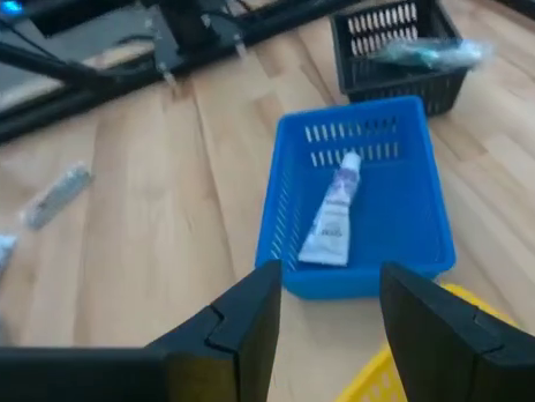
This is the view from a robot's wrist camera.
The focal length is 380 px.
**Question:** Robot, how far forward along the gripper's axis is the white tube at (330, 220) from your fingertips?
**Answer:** Roughly 6.6 in ahead of the tips.

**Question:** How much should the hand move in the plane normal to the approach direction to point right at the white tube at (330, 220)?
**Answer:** Move the gripper 0.4 in right and 2.0 in down.

